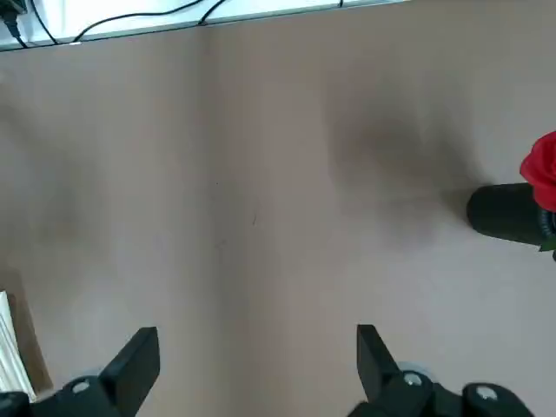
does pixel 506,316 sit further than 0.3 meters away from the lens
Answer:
yes
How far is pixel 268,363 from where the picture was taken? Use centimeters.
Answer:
65.6 centimeters
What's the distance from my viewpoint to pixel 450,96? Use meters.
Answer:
0.635 meters
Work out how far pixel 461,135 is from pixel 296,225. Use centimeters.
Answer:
35.8 centimeters
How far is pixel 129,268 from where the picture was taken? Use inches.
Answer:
25.8 inches
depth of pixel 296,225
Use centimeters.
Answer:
64.7 centimeters
